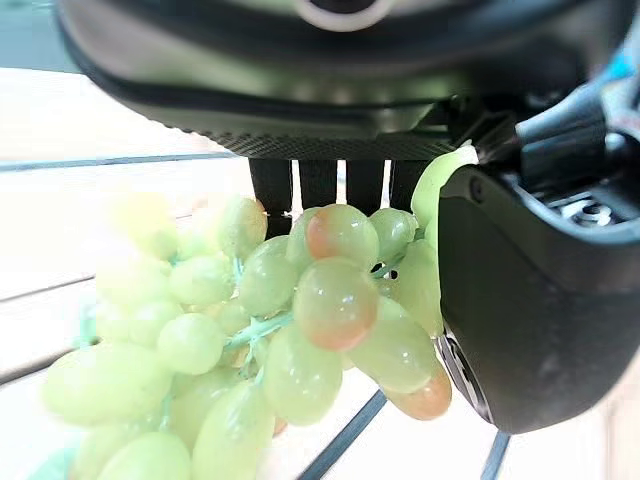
Q1. Say how far pixel x=354, y=340 is from pixel x=391, y=393. Use cm. Round it. Format: JSON
A1. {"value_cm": 2}

Q2. Tell me the distance from the viewpoint to pixel x=354, y=340. Use cm. Round it. Format: JSON
A2. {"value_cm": 8}

Q3. Is it the case that pixel x=432, y=147 is closer to the camera than pixel x=123, y=306? Format: JSON
A3. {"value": true}

Q4. Which is further into the scene, pixel x=565, y=157 or pixel x=391, y=393? Format: JSON
A4. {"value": "pixel x=391, y=393"}

Q5. the depth at pixel x=350, y=292? Use cm. Round it. Format: JSON
A5. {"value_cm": 8}

